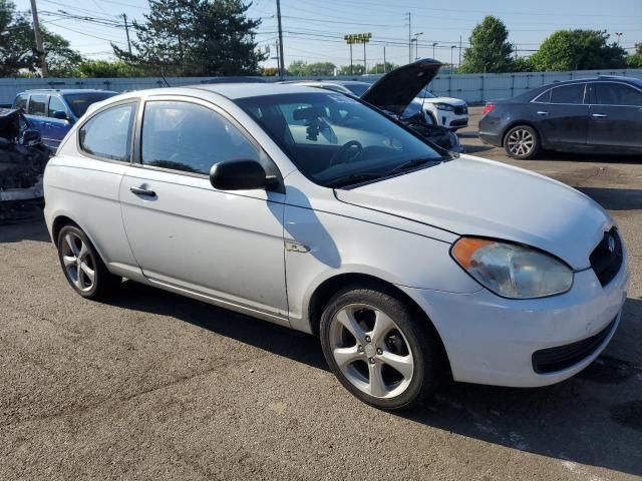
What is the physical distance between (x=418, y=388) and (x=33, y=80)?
26.9 metres

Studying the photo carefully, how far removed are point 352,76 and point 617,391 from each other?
37534 millimetres

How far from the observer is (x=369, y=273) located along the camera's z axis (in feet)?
9.01

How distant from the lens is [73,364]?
364cm

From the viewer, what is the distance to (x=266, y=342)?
3846 mm

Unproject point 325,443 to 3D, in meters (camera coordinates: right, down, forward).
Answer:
(0.02, 1.00, 2.74)

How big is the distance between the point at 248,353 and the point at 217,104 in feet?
5.33

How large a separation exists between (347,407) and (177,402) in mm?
969

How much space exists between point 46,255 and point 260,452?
4584mm

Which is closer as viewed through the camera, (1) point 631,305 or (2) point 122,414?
(2) point 122,414

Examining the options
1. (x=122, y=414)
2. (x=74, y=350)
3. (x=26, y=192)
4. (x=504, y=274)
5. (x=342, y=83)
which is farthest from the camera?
(x=342, y=83)

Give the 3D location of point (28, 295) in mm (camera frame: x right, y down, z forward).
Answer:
(-2582, 483, 4922)

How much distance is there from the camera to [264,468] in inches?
102

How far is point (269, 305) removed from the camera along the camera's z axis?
330cm

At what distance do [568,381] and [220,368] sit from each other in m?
2.07

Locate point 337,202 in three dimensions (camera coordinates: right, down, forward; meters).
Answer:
(0.09, -0.20, 2.92)

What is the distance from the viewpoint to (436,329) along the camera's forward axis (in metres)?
2.64

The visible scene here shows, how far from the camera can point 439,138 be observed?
807 centimetres

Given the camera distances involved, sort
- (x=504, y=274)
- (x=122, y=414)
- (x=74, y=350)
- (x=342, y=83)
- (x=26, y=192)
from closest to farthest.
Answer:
(x=504, y=274) → (x=122, y=414) → (x=74, y=350) → (x=26, y=192) → (x=342, y=83)

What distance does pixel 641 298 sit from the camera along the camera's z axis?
13.7ft

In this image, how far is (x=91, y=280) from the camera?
457 cm

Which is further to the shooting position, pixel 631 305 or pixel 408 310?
pixel 631 305
